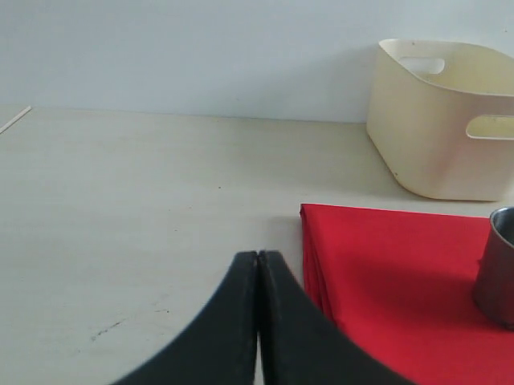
Which sideways error, right or left from the camera's view, does the cup have when the gripper is the reference?
Right
Which side of the gripper, right or left, faces away from the cup in the camera image?
Left
